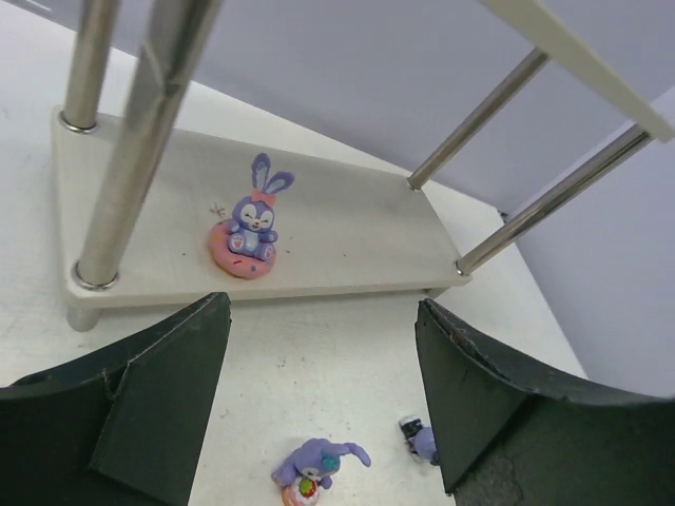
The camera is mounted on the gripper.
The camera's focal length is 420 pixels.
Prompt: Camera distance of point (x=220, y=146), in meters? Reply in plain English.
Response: Point (x=220, y=146) lies at roughly 0.451 m from the camera.

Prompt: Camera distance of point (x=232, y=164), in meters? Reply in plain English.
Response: Point (x=232, y=164) lies at roughly 0.444 m from the camera.

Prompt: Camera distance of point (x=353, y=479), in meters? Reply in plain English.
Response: Point (x=353, y=479) lies at roughly 0.383 m from the camera.

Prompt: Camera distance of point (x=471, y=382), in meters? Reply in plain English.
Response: Point (x=471, y=382) lies at roughly 0.089 m from the camera.

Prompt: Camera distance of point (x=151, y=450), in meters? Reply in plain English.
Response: Point (x=151, y=450) lies at roughly 0.087 m from the camera.

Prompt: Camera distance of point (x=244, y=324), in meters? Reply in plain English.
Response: Point (x=244, y=324) lies at roughly 0.414 m from the camera.

